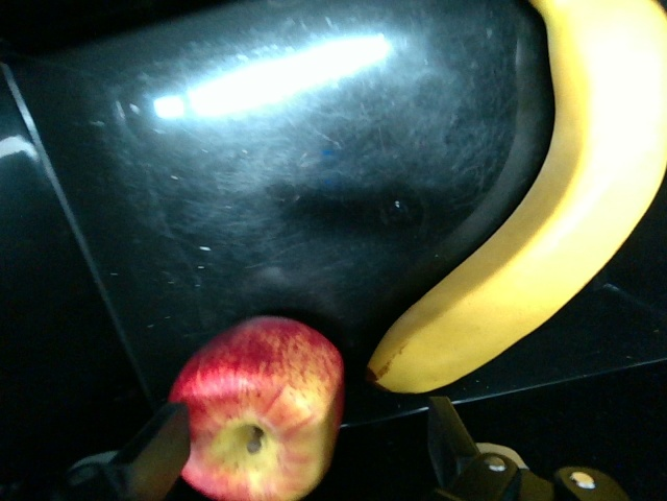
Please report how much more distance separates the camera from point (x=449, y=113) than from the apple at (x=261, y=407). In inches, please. approximately 1.2in
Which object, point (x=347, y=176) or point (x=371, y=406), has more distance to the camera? point (x=371, y=406)
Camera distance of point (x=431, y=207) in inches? approximately 7.4in
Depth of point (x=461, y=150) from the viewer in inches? approximately 7.1in
